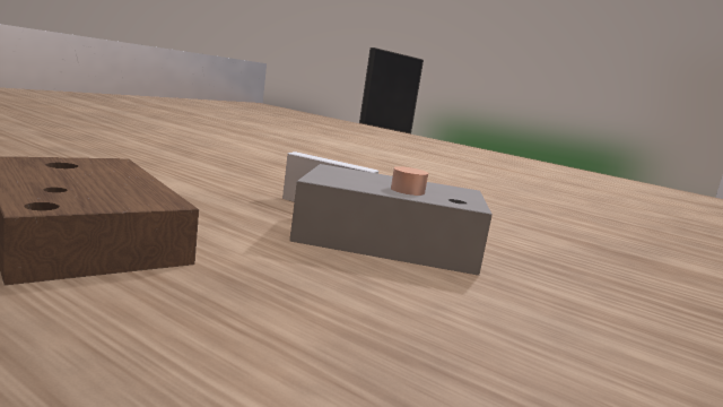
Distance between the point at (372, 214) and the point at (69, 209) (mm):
181
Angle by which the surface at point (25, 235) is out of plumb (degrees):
0
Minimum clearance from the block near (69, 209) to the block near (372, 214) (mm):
77
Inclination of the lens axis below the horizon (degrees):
13
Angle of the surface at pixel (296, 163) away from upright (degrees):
0
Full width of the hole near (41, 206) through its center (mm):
15
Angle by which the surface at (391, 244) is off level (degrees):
90
